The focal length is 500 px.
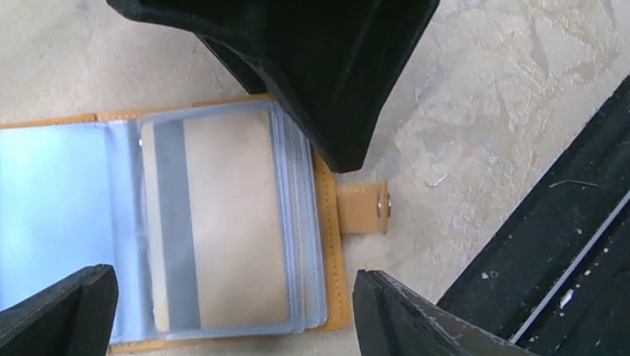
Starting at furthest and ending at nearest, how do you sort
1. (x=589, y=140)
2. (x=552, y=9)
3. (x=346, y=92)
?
(x=552, y=9) → (x=589, y=140) → (x=346, y=92)

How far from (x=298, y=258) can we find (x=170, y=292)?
0.175ft

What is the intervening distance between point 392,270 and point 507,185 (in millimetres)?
70

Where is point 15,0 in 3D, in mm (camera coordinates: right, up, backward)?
(-164, 98, -257)

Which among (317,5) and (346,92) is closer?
(317,5)

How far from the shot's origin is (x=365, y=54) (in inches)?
6.61

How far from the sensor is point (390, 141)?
0.244 metres

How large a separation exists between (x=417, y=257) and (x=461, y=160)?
54 mm

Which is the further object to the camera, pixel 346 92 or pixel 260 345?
pixel 260 345

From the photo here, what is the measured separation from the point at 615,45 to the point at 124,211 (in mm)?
261

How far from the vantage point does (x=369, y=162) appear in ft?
0.786

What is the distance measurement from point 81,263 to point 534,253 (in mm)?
199

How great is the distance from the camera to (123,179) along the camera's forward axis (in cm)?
20.6

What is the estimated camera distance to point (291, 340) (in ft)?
0.673

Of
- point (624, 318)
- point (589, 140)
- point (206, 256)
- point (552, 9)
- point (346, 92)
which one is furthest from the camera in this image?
point (552, 9)

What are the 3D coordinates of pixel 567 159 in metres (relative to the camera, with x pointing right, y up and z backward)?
(0.120, 0.009, -0.253)

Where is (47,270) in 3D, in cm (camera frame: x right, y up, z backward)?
(-11.2, -3.9, -19.4)

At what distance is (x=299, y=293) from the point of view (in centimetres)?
20.0

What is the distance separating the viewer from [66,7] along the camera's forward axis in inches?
10.14

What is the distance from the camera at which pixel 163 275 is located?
0.196 metres

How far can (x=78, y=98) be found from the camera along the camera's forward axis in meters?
0.238

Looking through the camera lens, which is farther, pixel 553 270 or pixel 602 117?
pixel 602 117

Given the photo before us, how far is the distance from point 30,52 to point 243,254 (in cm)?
16.0
